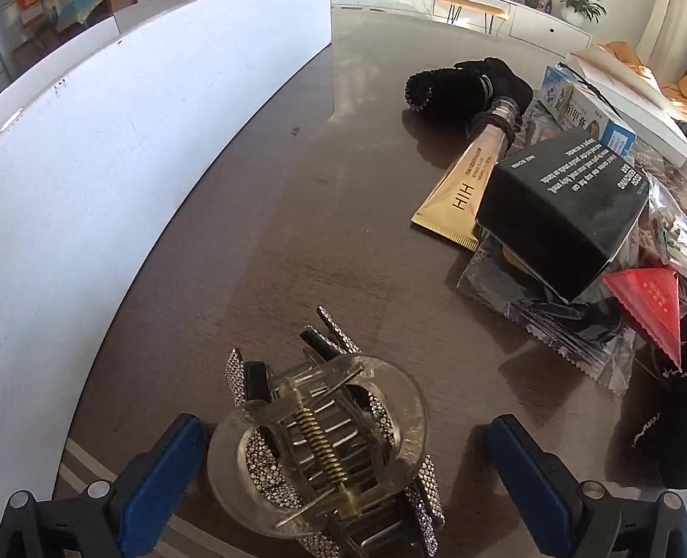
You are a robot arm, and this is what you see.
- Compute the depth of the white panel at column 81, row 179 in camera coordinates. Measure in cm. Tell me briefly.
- Somewhere near 9.5 cm.
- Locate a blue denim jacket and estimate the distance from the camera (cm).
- There isn't a blue denim jacket in this view.
